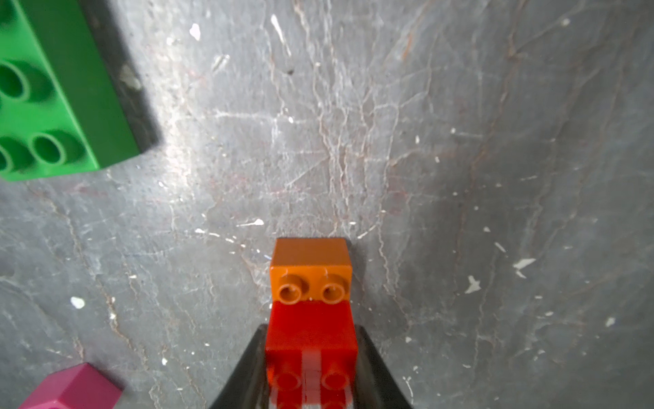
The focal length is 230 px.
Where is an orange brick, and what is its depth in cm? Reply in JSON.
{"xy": [310, 264], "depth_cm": 8.9}
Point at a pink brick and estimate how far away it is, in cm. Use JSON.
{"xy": [76, 388], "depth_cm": 12.9}
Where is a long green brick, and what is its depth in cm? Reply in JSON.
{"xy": [64, 128], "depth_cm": 6.6}
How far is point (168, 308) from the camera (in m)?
0.120
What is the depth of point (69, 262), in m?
0.107
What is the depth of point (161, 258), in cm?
10.7
